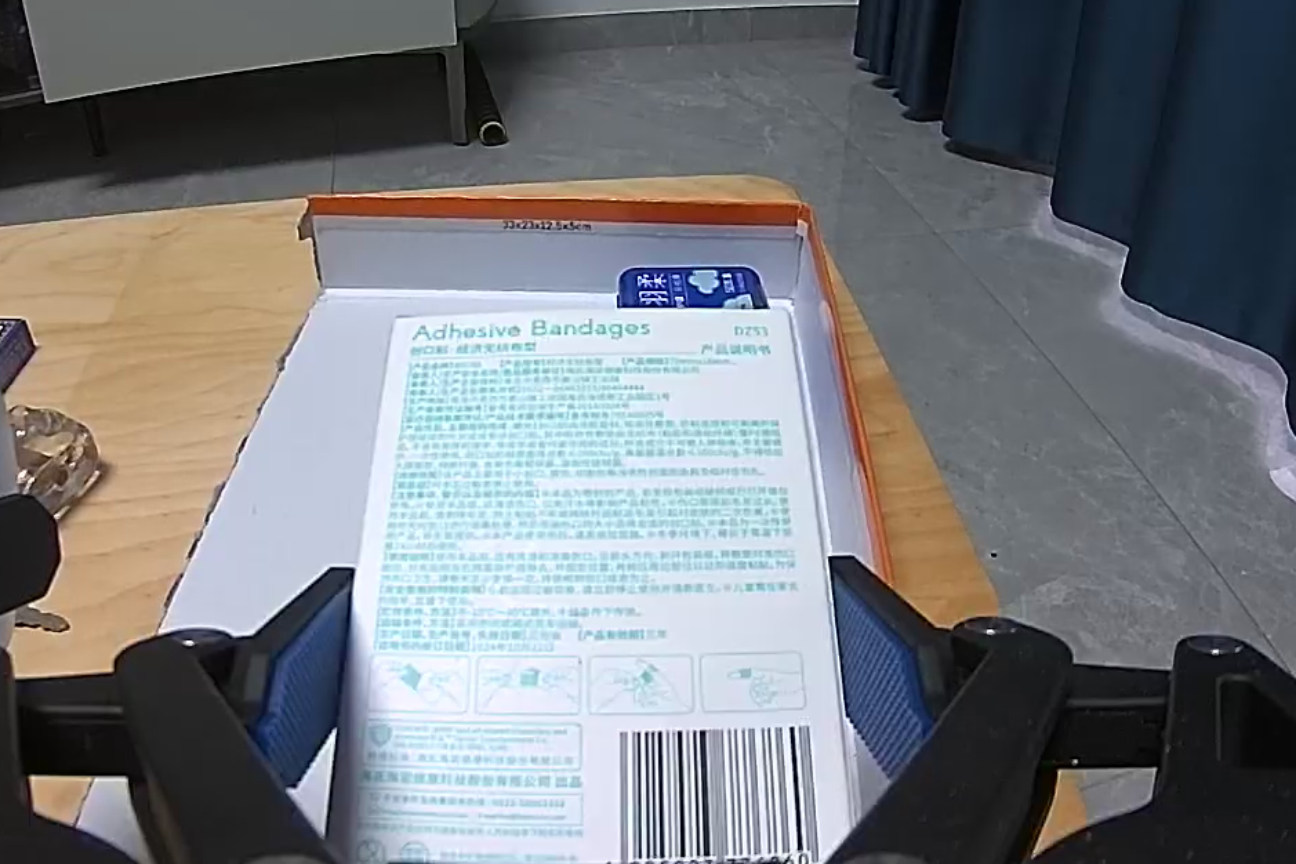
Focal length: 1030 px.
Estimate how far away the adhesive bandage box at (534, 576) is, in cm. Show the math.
Real size ≈ 6.3 cm
Opposite edges: (356, 576), (828, 576)
Size in pixels = 828 − 356 = 472 px
Depth = focal length × real size ÷ size in pixels = 1030 × 6.3 ÷ 472 = 13.7 cm
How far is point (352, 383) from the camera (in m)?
0.426
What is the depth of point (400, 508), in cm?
14.1
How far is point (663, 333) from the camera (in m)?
0.160
